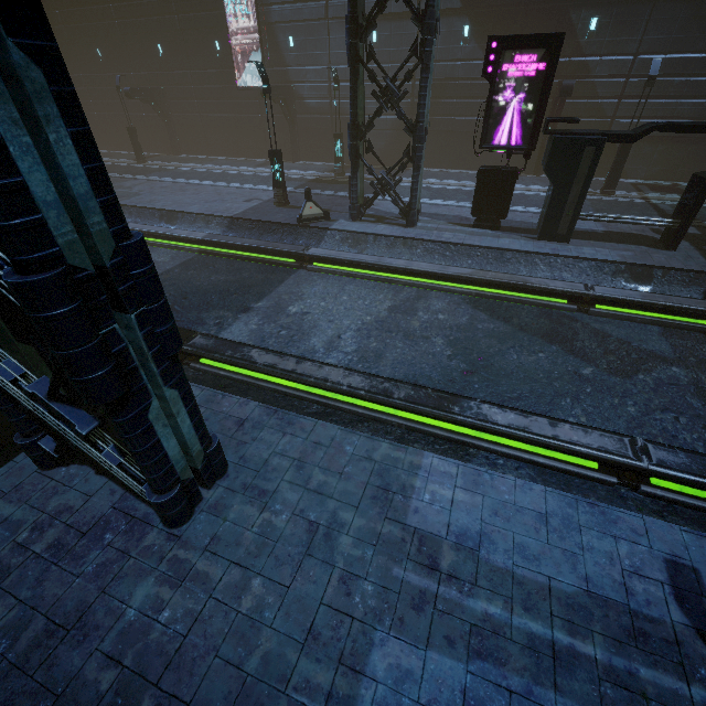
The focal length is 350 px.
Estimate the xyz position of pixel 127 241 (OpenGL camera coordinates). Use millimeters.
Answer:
(-2091, 1038, -3271)

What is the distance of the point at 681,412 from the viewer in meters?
7.91

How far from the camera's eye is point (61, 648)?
3.83 m

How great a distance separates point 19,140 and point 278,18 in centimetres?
3000

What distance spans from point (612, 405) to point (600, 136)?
362 inches

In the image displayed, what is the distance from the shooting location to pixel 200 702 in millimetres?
3477

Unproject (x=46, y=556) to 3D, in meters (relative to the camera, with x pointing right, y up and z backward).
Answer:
(-3.97, -2.64, -4.58)

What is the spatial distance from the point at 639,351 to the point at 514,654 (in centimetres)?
918

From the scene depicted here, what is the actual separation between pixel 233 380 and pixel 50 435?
382cm

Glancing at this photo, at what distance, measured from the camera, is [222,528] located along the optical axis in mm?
4836

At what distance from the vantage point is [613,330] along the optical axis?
34.6ft

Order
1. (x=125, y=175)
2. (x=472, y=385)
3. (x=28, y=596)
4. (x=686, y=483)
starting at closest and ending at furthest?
(x=28, y=596), (x=686, y=483), (x=472, y=385), (x=125, y=175)

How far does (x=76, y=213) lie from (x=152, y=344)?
138 cm

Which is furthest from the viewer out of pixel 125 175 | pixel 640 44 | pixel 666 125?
pixel 125 175

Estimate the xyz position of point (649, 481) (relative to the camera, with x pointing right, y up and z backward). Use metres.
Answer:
(5.30, -2.30, -6.32)

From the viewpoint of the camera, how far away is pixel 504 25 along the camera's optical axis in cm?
2016

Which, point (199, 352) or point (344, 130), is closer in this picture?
point (199, 352)

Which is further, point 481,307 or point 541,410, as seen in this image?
point 481,307

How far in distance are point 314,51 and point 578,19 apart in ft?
52.0

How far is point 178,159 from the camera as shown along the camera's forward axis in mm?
30125

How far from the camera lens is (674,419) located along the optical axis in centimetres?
773

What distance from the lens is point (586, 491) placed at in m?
6.20

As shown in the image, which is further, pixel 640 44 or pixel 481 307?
pixel 640 44
